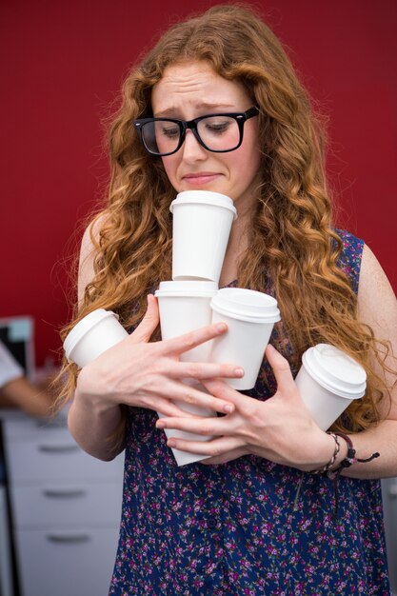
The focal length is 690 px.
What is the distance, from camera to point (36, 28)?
3.35 metres

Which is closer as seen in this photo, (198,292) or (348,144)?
(198,292)

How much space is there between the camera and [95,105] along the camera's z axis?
3342 mm

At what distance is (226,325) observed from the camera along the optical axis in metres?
1.00

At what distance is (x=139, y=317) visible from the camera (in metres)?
1.25

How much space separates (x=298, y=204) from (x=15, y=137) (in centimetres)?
253

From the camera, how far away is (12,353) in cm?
319

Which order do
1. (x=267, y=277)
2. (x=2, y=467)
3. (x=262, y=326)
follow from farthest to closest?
(x=2, y=467) → (x=267, y=277) → (x=262, y=326)

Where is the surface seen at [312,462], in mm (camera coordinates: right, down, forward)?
(176, 253, 1069)

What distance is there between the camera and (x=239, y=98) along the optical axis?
1.17m

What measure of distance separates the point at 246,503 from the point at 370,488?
287 millimetres

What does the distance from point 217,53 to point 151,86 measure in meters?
0.15

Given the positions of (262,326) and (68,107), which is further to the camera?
(68,107)

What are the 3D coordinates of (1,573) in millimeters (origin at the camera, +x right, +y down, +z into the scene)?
(-846, 1183, 2980)

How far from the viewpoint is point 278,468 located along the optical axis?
1.18 m

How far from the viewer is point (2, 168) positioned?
345 cm

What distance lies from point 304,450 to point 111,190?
25.9 inches

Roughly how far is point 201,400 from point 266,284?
0.31m

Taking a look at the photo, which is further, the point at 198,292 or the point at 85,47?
the point at 85,47

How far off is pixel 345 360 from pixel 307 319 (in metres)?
0.11

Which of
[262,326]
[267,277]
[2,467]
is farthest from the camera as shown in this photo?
[2,467]

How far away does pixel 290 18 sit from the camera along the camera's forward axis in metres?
3.16

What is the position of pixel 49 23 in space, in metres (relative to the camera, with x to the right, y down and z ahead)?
(-0.71, -1.32, 3.34)
